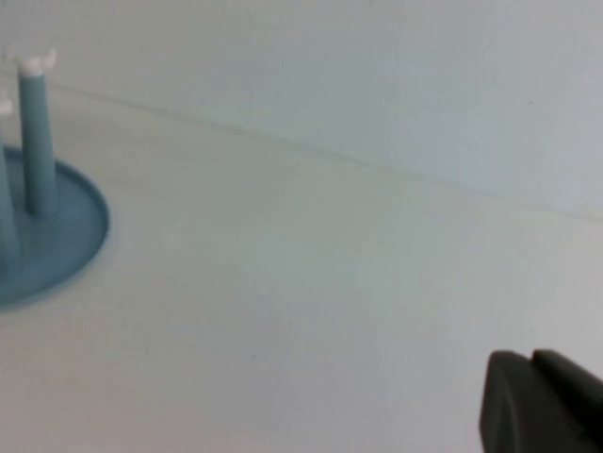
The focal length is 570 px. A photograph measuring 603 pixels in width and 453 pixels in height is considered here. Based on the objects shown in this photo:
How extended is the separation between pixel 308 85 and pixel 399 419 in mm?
348

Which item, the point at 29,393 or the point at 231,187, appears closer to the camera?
the point at 29,393

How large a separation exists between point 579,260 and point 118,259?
45.8 centimetres

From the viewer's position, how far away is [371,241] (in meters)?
0.535

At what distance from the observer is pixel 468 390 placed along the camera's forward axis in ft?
1.406

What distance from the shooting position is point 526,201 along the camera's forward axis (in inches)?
26.14

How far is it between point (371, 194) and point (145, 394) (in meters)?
0.325

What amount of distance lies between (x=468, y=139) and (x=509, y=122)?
43 mm

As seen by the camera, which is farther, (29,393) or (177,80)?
(177,80)

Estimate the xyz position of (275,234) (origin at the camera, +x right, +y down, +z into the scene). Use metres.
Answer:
(-0.022, -0.004, 0.508)

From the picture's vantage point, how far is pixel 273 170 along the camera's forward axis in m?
0.584

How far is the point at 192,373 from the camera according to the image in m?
0.379

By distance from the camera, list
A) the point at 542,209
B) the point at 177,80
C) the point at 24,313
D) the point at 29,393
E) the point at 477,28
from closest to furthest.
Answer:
the point at 29,393 < the point at 24,313 < the point at 477,28 < the point at 177,80 < the point at 542,209

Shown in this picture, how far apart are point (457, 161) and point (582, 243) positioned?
16.0cm

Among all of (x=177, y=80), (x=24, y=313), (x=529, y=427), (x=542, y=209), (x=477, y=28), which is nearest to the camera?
(x=529, y=427)

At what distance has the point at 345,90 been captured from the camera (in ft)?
1.934

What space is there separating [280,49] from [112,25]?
0.165m

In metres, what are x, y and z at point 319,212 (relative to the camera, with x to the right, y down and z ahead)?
(0.019, -0.025, 0.548)

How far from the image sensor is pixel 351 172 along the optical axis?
24.32 inches

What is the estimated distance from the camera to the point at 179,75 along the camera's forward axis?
23.36 inches

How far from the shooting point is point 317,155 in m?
0.626

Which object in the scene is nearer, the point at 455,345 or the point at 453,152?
the point at 455,345

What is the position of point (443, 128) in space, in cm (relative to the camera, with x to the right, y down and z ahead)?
(15.3, -11.7, 61.1)
